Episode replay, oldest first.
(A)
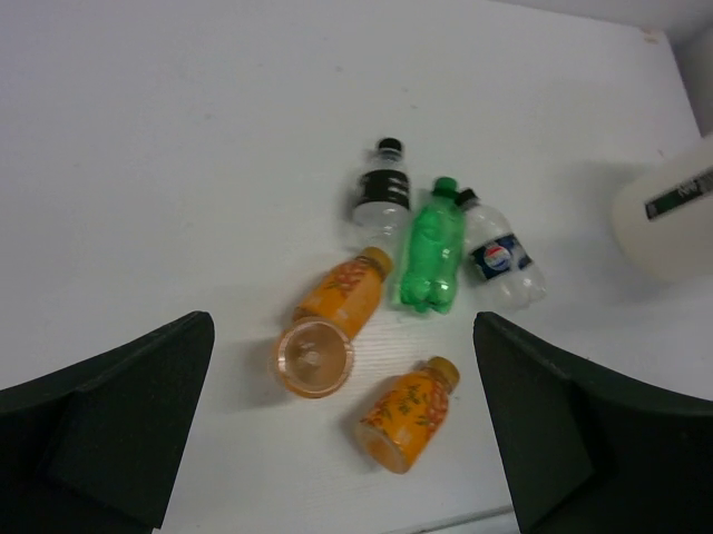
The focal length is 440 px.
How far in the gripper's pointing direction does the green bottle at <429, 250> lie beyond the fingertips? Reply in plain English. The green bottle at <429, 250> lies ahead of the gripper tips, along the gripper axis, by 23.5 cm.
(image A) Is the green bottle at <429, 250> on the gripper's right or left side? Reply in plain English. To center on the green bottle at <429, 250>, the arm must translate right.
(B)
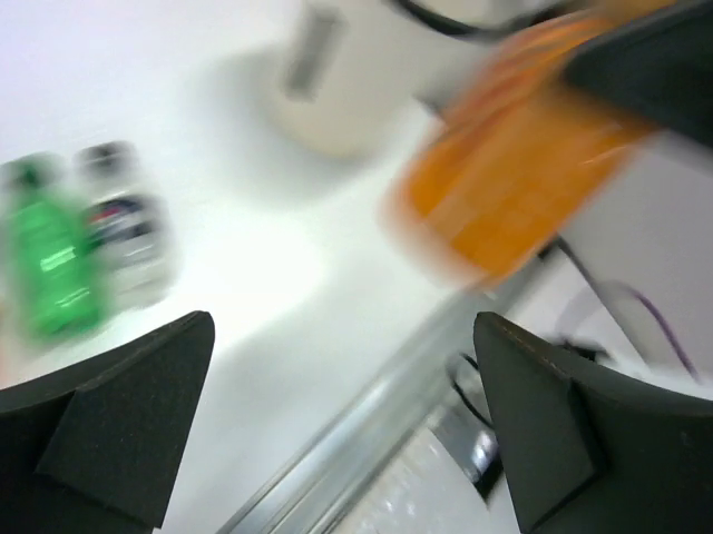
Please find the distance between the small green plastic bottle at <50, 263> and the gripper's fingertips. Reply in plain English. The small green plastic bottle at <50, 263> sits 32.2 cm from the gripper's fingertips.
